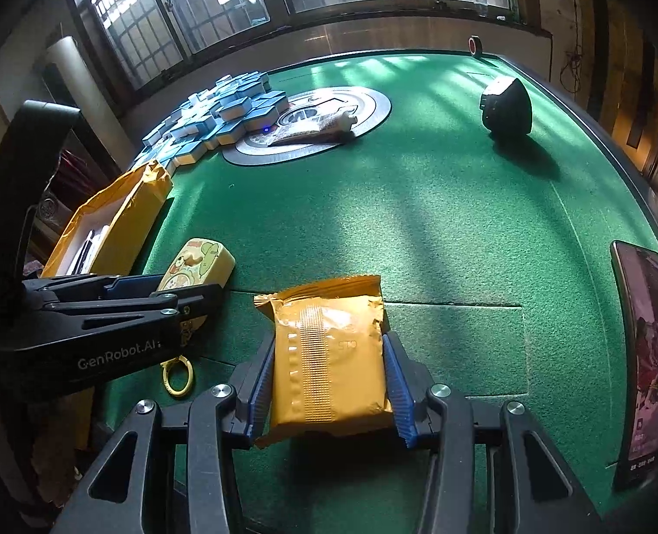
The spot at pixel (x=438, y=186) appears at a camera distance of 7 in.
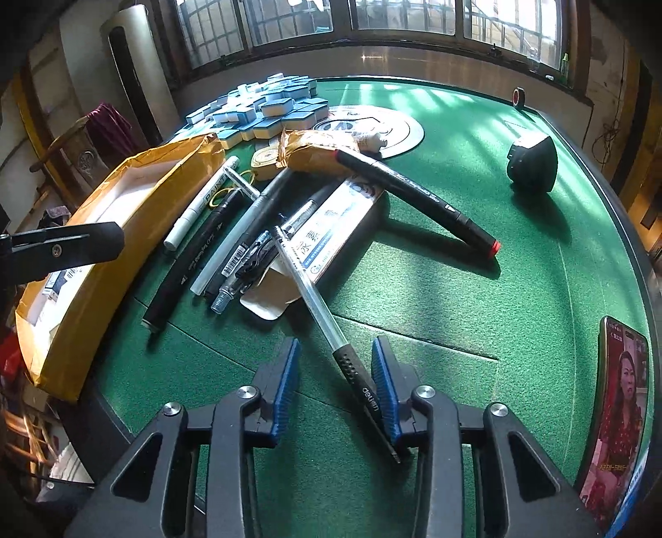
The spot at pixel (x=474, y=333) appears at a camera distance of 5 in.
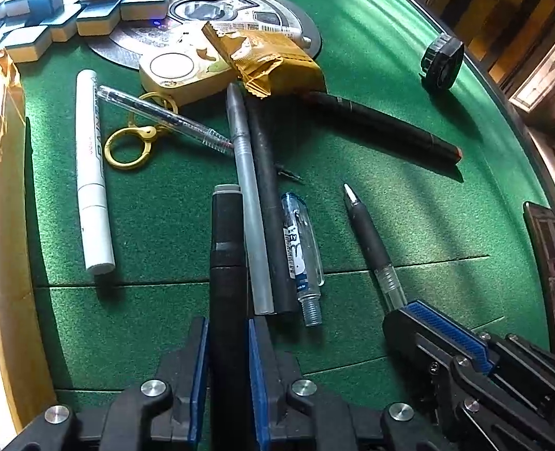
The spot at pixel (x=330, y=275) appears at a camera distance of 7 in.
